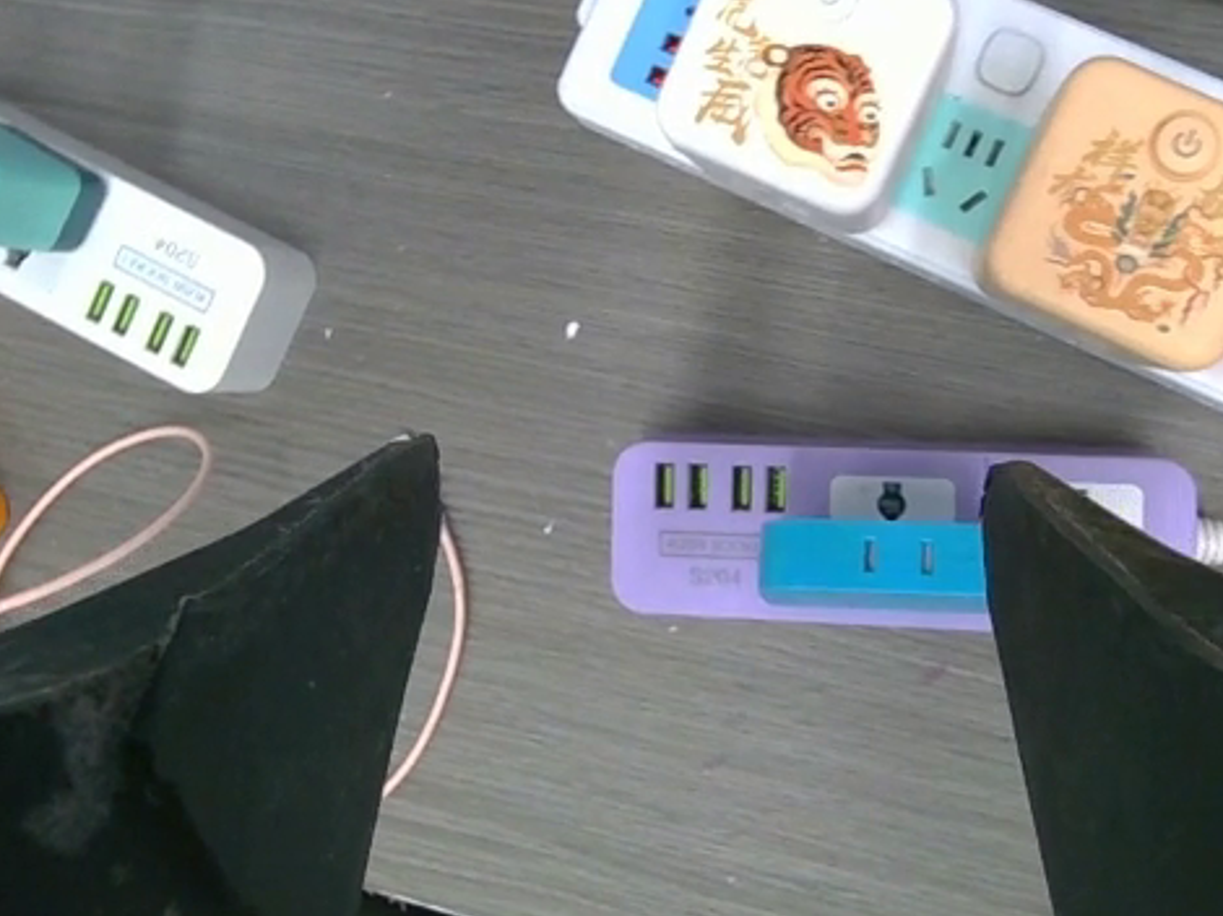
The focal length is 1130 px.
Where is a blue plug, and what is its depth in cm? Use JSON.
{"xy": [873, 558], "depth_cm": 25.7}
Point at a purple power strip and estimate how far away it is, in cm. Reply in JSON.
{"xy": [688, 568], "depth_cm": 31.5}
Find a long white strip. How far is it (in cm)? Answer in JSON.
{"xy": [1010, 66], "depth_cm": 30.3}
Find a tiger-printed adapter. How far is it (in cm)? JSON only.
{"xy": [815, 71], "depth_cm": 25.2}
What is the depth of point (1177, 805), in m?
0.085
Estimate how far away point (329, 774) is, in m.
0.112
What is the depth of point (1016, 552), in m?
0.132
